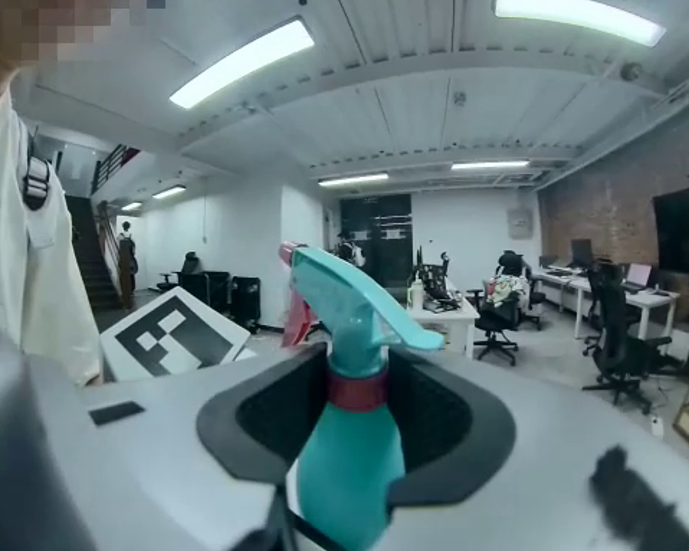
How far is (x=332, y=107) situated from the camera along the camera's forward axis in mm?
1952

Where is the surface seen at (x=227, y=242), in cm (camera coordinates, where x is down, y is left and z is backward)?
(-54.6, 210.6, -364.7)

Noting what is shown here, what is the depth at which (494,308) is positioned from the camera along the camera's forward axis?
2.214 metres

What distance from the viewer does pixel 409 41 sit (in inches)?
40.16

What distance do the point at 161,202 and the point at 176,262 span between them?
158.9 centimetres

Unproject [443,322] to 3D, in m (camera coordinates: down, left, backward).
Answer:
(0.408, -0.808, -1.691)

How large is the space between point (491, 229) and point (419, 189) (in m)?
1.851

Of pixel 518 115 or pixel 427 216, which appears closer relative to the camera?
pixel 518 115

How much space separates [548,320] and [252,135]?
544.5cm

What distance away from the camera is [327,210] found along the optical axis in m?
4.713

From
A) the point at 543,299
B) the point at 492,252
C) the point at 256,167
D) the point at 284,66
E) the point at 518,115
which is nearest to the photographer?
the point at 284,66

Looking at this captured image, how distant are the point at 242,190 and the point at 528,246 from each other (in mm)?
6010

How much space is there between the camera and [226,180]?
3.545 m

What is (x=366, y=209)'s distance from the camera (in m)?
4.971

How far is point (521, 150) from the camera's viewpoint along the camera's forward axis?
250.4cm

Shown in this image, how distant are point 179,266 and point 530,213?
7818mm

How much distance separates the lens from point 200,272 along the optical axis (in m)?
3.908

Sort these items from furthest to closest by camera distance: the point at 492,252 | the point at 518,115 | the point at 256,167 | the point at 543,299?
the point at 492,252
the point at 256,167
the point at 543,299
the point at 518,115

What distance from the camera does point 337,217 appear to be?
16.830 feet

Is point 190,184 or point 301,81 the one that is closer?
point 301,81

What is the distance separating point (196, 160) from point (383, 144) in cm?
287.2

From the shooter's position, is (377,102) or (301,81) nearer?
(301,81)

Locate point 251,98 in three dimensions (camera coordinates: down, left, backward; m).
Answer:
(-1.763, 1.001, -1.688)
